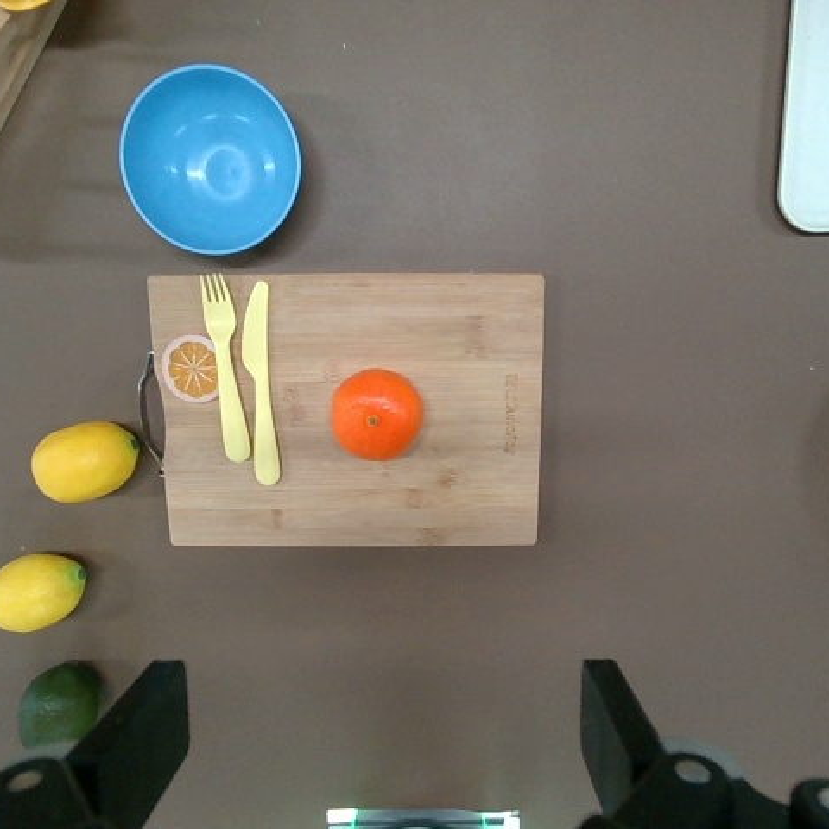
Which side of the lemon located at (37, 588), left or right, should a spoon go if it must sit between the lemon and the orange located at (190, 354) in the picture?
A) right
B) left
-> A
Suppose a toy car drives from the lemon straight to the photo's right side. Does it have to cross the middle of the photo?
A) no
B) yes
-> B
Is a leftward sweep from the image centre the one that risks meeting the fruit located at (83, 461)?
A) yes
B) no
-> A
